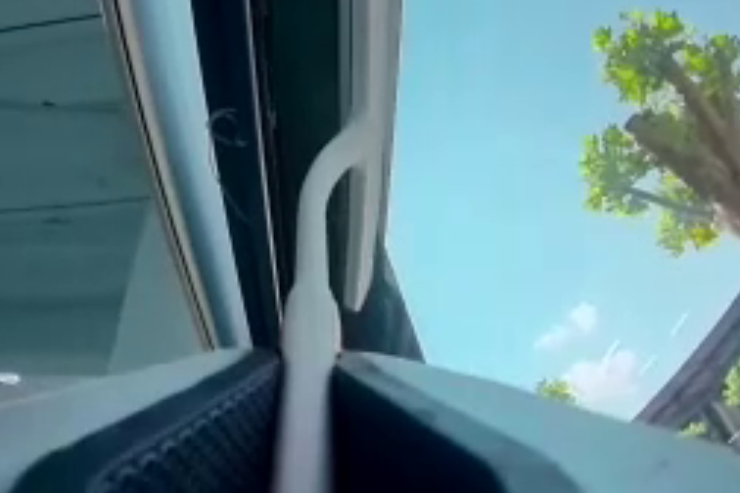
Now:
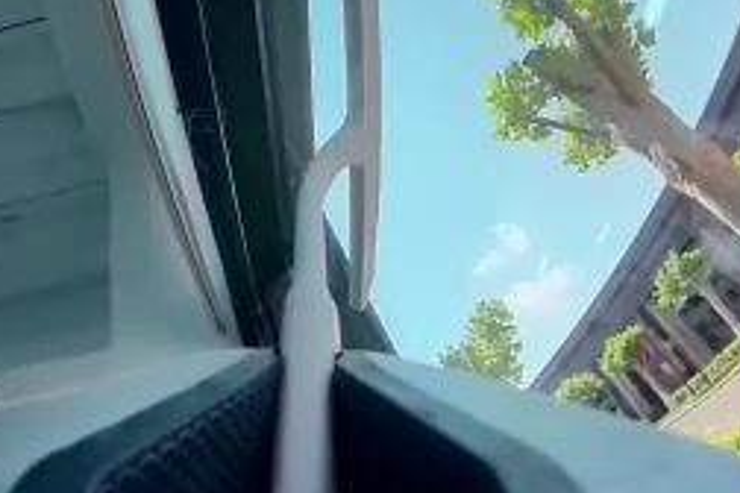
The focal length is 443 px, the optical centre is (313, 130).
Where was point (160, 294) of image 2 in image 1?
[172, 352]
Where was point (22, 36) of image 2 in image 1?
[85, 30]
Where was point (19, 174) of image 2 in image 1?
[65, 177]
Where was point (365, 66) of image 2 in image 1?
moved
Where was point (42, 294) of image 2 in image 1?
[74, 305]
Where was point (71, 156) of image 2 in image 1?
[123, 167]
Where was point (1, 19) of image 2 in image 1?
[65, 9]
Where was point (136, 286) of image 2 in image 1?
[147, 334]
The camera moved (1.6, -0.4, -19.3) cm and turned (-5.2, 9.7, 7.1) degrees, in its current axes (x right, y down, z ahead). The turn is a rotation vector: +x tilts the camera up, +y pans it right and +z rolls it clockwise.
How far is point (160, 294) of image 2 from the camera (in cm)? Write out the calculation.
Same point in image 1: (172, 352)
Lens distortion: too large to triangulate
Depth ≈ 79.5 cm
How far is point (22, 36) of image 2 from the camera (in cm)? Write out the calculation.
Same point in image 1: (85, 30)
Lens distortion: too large to triangulate
Depth ≈ 125.5 cm
